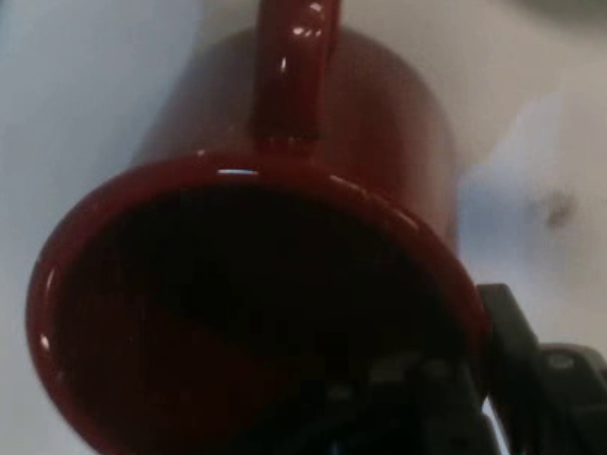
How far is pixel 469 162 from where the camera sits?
0.267 metres

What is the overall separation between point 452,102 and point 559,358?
131 mm

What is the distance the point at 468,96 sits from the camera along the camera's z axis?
0.261 meters

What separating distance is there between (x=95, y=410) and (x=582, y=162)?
0.154m

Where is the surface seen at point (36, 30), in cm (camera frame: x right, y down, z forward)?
(-8.2, -6.1, 27.8)

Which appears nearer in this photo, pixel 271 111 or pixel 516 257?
pixel 271 111

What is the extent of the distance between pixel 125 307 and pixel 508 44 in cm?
13.0

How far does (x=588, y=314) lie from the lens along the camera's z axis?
277mm

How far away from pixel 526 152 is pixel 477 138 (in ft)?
0.048

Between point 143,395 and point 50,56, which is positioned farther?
point 50,56

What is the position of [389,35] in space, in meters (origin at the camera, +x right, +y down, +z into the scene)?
(0.025, -0.055, 0.259)

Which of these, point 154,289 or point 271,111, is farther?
point 154,289

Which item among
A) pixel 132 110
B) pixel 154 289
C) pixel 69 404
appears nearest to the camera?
pixel 69 404

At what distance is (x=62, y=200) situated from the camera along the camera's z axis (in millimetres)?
295

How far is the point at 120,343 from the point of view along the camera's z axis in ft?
0.656

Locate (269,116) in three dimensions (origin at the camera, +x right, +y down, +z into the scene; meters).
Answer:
(-0.006, -0.018, 0.149)

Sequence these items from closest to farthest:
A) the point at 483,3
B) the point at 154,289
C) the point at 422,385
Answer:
the point at 422,385, the point at 154,289, the point at 483,3

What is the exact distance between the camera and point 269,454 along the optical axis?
12.4 centimetres

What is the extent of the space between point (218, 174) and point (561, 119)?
0.146 metres

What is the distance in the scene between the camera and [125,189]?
0.495 ft

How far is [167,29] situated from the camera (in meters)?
0.270

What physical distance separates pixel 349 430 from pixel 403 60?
0.150 metres

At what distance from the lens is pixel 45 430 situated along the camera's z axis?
32.6cm
